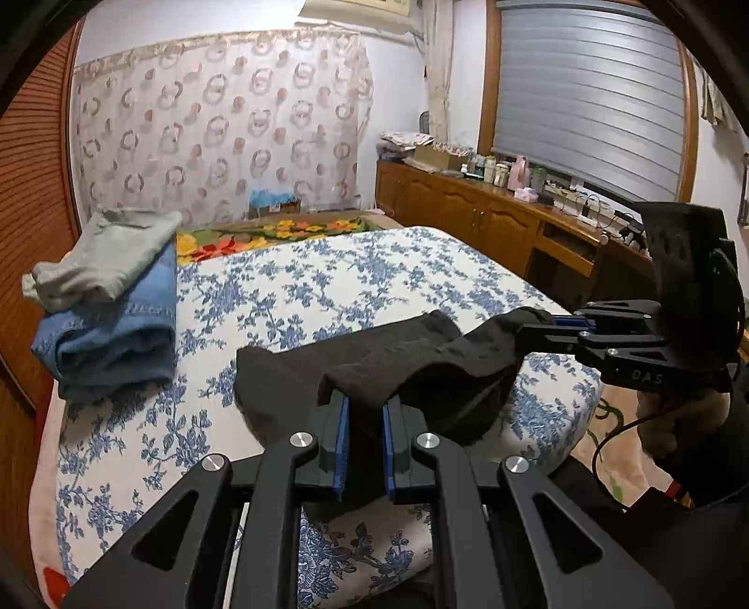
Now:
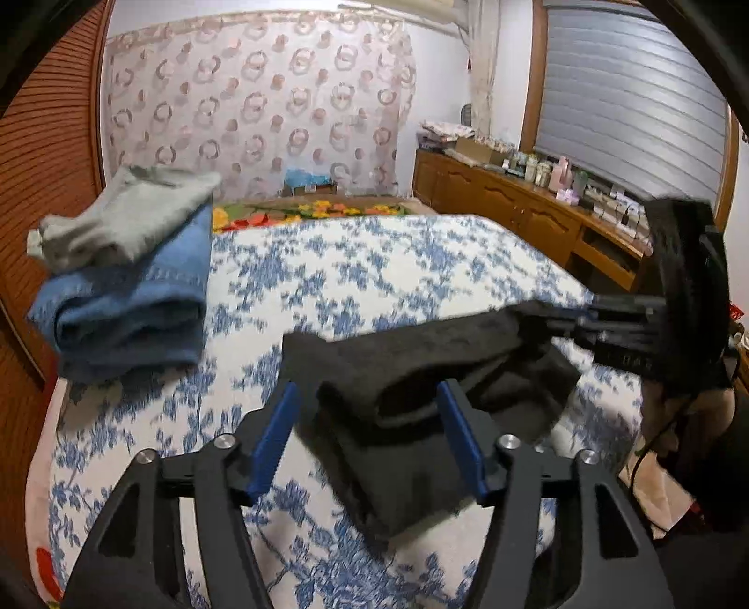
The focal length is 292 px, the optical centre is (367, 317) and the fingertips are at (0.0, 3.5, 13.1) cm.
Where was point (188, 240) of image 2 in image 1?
[157, 276]
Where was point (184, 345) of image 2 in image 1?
[160, 364]
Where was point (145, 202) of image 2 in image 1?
[118, 244]
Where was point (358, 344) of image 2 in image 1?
[297, 353]
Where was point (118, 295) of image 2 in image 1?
[105, 327]
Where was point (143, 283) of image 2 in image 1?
[124, 316]
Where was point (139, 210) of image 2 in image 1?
[114, 253]
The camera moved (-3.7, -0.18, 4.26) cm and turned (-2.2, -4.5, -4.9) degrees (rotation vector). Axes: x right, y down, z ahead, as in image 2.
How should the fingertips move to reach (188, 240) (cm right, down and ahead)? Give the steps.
Match in image 1: (157, 276)
Lens distortion: large, but it has little effect on this depth
Corrected for the turn = (157, 276) rotated by (2.2, 4.5, 4.9) degrees = (193, 251)
Parallax in y = 251 - 240 = 11 px
Pixels from centre = 251 - 317 = -66 px
Depth = (focal length × move down - pixels from centre × move ahead) / parallax = (292 × (-0.18) - (-66) × 4.26) / 11 = (-52.56 - (-281.16)) / 11 = 228.6 / 11 = 20.8 cm
Right of the camera ≈ -15.3 cm
Down from the camera ≈ -6.6 cm
Offset = (right, down, depth) - fingertips = (-15.3, -6.6, 20.8) - (0.0, 3.5, 13.1) = (-15.3, -10.1, 7.7) cm
Between the fingers? no
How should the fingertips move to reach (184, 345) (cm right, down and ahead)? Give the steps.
Match in image 1: (160, 364)
Lens distortion: too large to triangulate
Estimated depth ≈ 18.5 cm
Right of the camera ≈ -13.6 cm
Down from the camera ≈ 2.0 cm
Offset = (right, down, depth) - fingertips = (-13.6, 2.0, 18.5) - (0.0, 3.5, 13.1) = (-13.6, -1.5, 5.4) cm
Between the fingers? no
